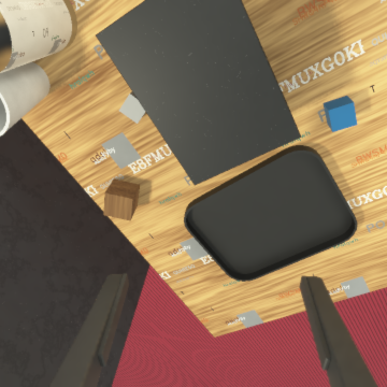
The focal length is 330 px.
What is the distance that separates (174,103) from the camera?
1.034ft

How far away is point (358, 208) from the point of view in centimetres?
46.0

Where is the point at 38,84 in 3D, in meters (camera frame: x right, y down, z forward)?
(-0.178, -0.126, 0.387)

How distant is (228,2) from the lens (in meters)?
0.265

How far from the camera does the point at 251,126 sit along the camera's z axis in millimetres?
318

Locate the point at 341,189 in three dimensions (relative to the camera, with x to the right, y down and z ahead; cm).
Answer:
(20.4, -0.5, 44.7)

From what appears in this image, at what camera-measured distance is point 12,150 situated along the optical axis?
752 mm

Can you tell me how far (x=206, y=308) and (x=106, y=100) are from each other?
40.1cm

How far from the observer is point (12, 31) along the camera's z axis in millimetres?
268

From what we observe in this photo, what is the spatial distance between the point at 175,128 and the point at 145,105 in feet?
0.117

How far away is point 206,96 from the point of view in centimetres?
30.8

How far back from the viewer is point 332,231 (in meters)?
0.482

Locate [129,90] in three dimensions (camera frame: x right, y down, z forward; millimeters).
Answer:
(-78, -126, 409)

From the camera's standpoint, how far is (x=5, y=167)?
0.718 m
